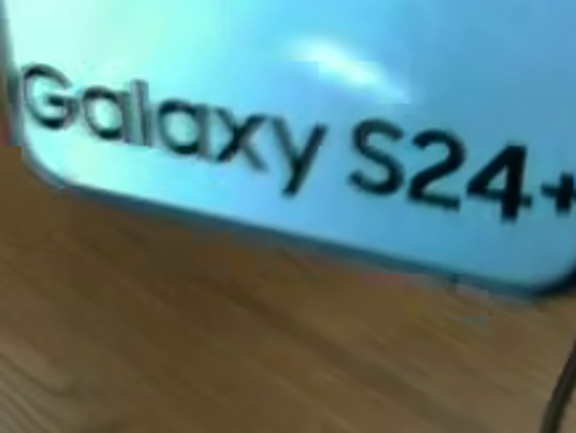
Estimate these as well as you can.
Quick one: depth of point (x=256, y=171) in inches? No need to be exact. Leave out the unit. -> 4
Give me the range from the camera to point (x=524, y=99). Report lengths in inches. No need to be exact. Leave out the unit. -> 3
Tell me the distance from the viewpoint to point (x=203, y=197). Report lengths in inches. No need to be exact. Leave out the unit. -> 4
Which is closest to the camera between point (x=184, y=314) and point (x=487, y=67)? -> point (x=487, y=67)
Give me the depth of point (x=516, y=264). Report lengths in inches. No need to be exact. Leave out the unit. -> 4
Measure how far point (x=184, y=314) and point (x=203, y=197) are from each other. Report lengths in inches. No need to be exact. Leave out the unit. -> 13
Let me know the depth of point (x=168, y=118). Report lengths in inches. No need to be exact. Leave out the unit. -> 4
